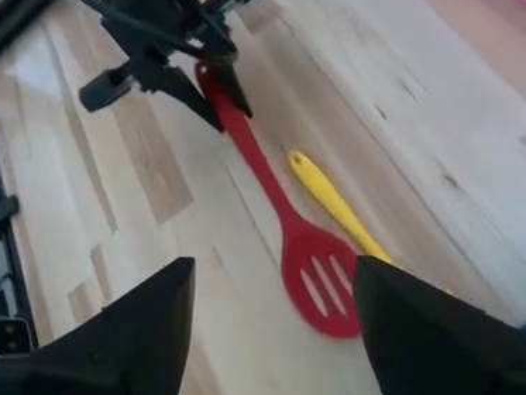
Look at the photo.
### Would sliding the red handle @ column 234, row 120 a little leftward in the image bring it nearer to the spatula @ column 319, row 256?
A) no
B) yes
A

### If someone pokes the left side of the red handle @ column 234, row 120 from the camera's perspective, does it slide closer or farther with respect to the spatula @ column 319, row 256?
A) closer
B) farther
A

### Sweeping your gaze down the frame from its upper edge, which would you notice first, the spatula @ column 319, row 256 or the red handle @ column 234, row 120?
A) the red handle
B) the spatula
A

